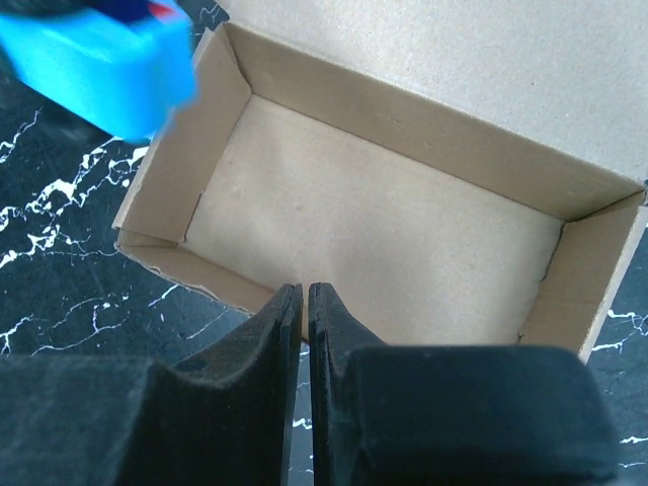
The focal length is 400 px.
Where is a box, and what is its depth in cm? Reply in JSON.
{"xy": [318, 164], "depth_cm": 20.6}
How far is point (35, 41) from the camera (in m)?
0.061
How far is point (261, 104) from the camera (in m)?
0.209
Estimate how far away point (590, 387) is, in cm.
3.3
